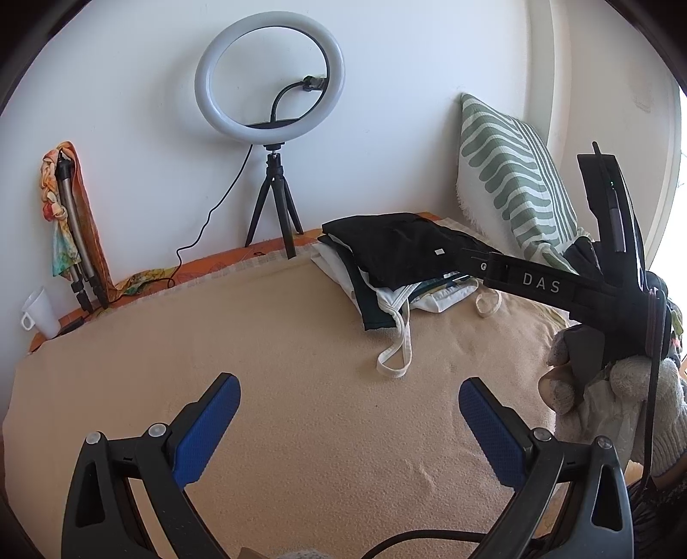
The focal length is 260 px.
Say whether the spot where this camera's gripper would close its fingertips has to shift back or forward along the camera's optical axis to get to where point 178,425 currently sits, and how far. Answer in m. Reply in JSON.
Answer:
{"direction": "back", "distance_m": 0.064}

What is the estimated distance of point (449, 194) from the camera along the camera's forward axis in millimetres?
773

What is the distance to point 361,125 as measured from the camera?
1.659 feet

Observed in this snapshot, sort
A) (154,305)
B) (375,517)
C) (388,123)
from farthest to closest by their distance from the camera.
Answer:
(388,123) > (154,305) > (375,517)

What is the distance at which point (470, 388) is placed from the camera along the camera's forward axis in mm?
95

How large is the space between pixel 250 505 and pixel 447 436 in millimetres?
198

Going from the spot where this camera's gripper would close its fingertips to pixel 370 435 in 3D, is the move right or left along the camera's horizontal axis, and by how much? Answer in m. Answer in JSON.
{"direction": "right", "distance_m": 0.024}

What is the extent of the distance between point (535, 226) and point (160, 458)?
76.3cm

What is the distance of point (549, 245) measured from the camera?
521 mm

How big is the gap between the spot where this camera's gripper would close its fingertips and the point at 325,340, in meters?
0.196

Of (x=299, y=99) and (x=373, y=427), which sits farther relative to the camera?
(x=299, y=99)

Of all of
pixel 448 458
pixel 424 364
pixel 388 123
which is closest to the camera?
pixel 448 458

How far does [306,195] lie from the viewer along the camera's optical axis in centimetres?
54.8

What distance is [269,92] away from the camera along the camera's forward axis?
14.46 inches

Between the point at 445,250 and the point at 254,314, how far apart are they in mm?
293

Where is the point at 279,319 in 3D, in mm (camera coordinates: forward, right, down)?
(350, -91, 29)

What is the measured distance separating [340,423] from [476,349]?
0.654 ft

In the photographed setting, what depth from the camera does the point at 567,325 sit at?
34.3 cm

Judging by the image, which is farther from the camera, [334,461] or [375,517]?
[334,461]

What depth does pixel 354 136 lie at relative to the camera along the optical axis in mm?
516

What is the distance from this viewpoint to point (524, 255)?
571 mm

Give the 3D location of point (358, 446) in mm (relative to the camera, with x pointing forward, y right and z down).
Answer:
(219, 12, 139)

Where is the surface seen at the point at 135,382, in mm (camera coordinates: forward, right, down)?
(244, -271, 109)

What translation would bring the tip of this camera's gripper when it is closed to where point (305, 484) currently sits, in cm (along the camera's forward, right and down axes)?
(5.6, -3.5, 12.9)

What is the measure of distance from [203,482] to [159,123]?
52.9 cm

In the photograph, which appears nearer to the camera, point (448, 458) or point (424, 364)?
point (448, 458)

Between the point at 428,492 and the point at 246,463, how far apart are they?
0.168m
